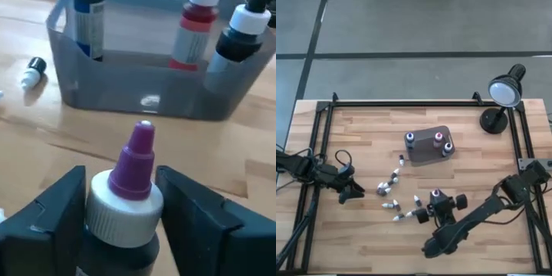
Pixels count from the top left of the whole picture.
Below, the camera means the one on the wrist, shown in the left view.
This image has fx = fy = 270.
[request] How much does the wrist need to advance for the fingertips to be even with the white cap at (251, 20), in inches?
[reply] 5.2 inches
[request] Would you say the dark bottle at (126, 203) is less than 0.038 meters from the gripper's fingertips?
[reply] Yes
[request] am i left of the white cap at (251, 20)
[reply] Yes
